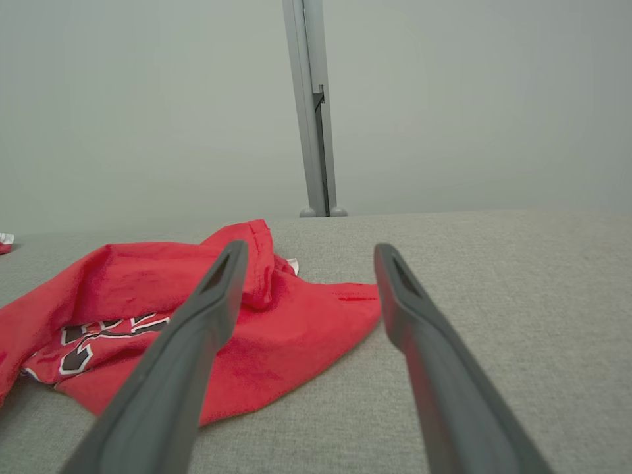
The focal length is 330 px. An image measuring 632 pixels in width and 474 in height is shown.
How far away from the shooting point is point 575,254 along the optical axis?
0.301 m

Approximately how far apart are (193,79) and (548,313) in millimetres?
688

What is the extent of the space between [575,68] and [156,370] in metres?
0.739

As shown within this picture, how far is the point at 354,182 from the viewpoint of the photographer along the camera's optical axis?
696 millimetres

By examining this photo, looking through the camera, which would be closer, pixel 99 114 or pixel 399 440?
pixel 399 440

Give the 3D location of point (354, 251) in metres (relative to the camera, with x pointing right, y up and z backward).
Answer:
(0.040, -0.015, -0.337)

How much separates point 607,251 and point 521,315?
148 mm

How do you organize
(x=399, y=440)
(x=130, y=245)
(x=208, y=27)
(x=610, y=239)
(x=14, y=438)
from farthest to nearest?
(x=208, y=27)
(x=610, y=239)
(x=130, y=245)
(x=14, y=438)
(x=399, y=440)

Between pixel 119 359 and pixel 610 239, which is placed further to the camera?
pixel 610 239

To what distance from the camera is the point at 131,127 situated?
69.8 cm

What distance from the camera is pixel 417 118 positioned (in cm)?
61.1

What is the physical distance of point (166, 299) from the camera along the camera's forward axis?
0.259 m

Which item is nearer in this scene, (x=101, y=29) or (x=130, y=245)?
(x=130, y=245)

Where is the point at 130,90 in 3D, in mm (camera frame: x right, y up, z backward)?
(-390, 309, -658)

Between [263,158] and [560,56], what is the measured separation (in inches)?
22.59

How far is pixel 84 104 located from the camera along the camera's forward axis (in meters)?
0.685

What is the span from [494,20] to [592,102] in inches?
9.16

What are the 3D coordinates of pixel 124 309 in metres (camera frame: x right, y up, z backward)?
(-0.158, -0.059, -0.261)

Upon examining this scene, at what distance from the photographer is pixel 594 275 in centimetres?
27.0

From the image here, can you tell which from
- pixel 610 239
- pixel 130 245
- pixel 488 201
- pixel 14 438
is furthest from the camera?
pixel 488 201

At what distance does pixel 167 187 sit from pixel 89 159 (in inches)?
7.89

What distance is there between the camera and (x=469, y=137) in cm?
61.5

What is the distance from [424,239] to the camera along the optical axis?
35.0 centimetres
